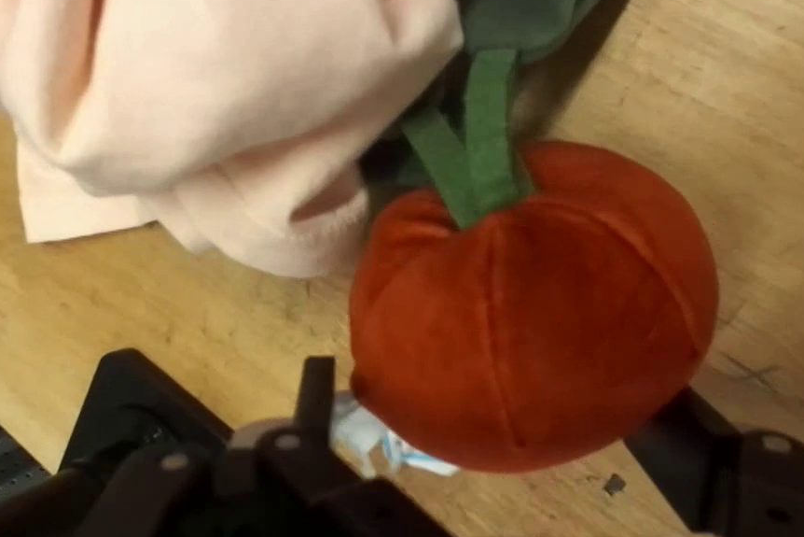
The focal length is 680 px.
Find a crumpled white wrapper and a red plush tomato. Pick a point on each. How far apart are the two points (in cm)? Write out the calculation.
Crumpled white wrapper: at (364, 437), depth ≈ 22.3 cm
Red plush tomato: at (531, 331), depth ≈ 11.9 cm
Gap in the image plane ≈ 4.9 cm
Depth gap = 22.3 - 11.9 = 10.4 cm
Straight-line distance = √(gap in the image plane² + depth gap²) = √(4.9² + 10.4²) = 11.5 cm
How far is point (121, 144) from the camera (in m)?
0.137
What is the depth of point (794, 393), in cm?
17.1
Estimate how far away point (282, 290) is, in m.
0.235
